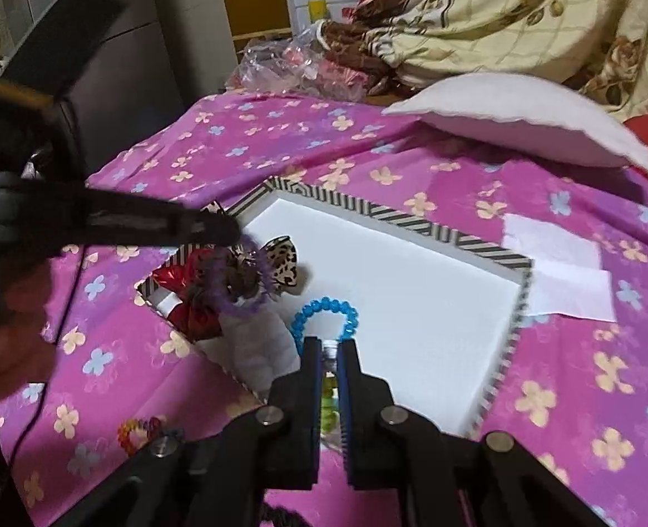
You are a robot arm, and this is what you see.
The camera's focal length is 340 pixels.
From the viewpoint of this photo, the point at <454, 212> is 39.3cm away.
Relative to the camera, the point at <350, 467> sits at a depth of 6.8cm.
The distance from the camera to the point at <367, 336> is 29.0cm.
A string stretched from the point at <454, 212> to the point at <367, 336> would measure 20.3cm.
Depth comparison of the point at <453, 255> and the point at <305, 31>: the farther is the point at <305, 31>.
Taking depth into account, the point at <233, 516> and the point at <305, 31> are 111.1cm apart.
